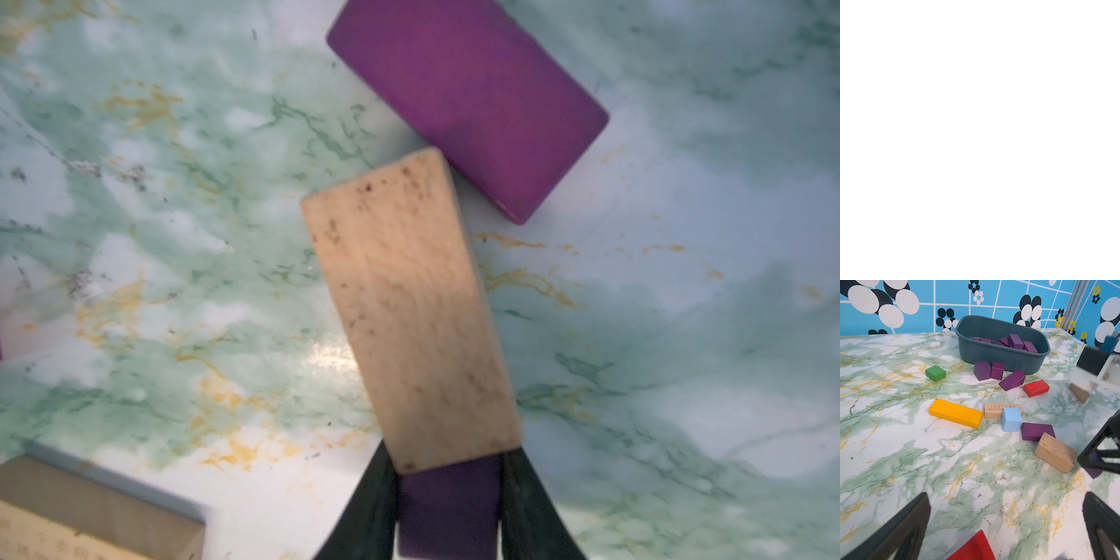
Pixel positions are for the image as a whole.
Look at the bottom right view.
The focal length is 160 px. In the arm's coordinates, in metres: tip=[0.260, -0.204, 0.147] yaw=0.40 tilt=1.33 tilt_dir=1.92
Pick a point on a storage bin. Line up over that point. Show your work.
Storage bin: at (1002, 354)
Going straight down, the gripper lands at: (982, 544)
Error right in the image ≈ 0.011 m
Error up in the image ≈ 0.342 m
Image right, in the arm's axes = (cos(yaw), sin(yaw)) = (cos(0.40), sin(0.40)) = (0.921, 0.389)
Image up, in the arm's axes = (-sin(yaw), cos(yaw)) = (-0.389, 0.921)
Move = error right · image right + error up · image up = 0.011 · (0.921, 0.389) + 0.342 · (-0.389, 0.921) = (-0.123, 0.319) m
New position = tip + move = (0.260, -0.204) + (-0.123, 0.319) = (0.137, 0.115) m
Distance to move = √((-0.123)² + 0.319²) = 0.342 m
Lined up before the move (within 0.02 m)? 0.342 ≥ 0.02, so no
